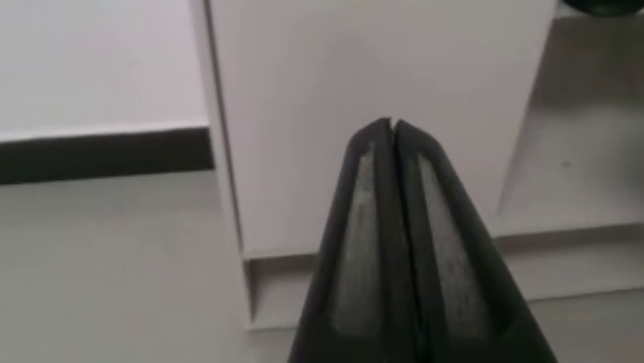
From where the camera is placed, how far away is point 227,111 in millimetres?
509

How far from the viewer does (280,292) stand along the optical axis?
79.5 cm

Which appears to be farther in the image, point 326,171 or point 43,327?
point 43,327

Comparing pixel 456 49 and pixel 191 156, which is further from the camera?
pixel 191 156

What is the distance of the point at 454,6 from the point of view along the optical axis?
1.555ft

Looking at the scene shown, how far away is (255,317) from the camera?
30.53 inches

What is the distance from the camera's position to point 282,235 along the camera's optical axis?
2.079ft

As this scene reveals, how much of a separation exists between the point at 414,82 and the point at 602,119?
407mm

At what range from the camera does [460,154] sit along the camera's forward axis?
1.941 ft

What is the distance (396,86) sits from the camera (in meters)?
0.52

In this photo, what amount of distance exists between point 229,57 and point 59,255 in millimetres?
504

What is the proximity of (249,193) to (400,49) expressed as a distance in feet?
0.63

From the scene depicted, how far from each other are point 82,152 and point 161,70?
176 mm

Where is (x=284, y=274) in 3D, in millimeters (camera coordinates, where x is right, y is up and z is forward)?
(-47, -117, 812)

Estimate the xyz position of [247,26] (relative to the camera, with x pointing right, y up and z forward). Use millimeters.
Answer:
(-53, 111, 456)

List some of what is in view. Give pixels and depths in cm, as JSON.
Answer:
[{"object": "floor", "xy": [14, 336], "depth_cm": 77.4}]

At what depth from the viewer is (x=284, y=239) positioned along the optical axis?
2.096 feet

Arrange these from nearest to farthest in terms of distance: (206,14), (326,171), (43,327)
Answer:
(206,14), (326,171), (43,327)
